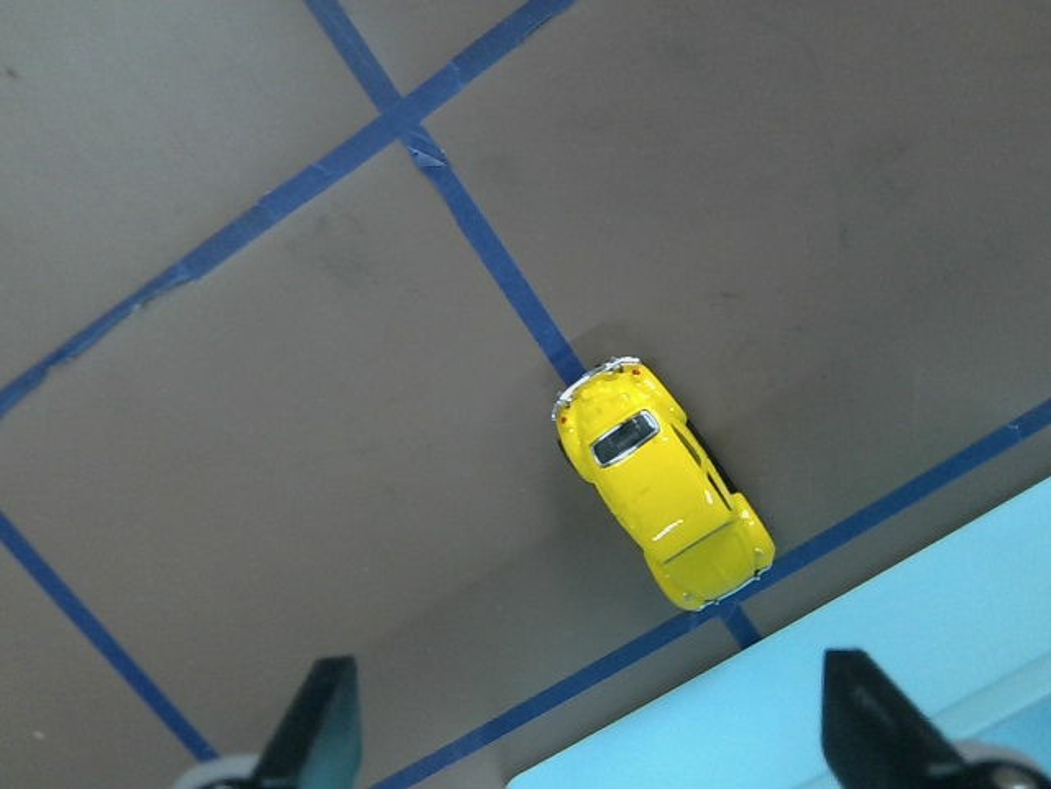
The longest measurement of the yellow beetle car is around 10.3 centimetres.
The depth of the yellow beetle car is 27.6 centimetres.
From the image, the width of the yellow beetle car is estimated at 4.3 centimetres.
